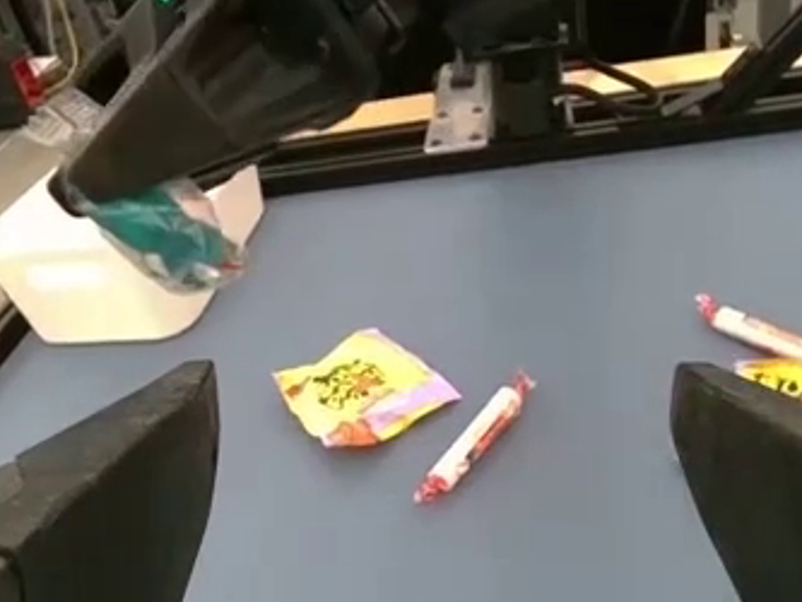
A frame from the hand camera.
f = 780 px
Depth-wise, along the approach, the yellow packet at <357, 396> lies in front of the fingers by 264 millimeters.
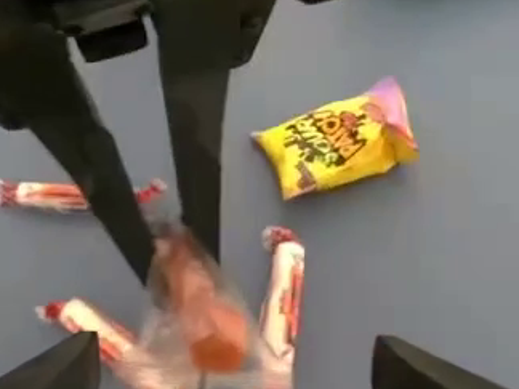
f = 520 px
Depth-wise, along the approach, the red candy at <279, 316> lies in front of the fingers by 79 millimeters.
